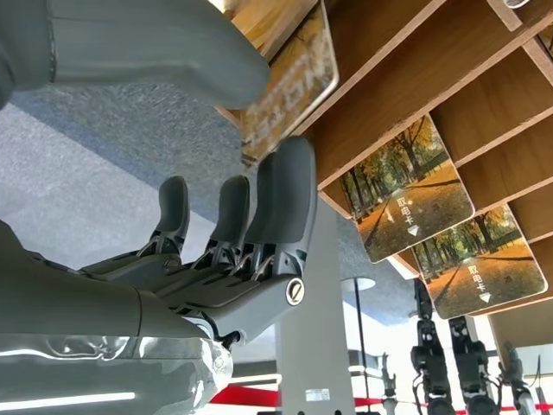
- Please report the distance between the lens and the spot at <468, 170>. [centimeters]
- about 15.7 cm
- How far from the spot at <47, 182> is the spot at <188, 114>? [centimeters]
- about 78.6 cm
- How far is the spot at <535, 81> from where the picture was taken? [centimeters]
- about 12.5 cm
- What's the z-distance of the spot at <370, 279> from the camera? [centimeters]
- about 263.7 cm
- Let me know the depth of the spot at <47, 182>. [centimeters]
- about 170.1 cm
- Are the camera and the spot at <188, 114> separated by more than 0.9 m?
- yes
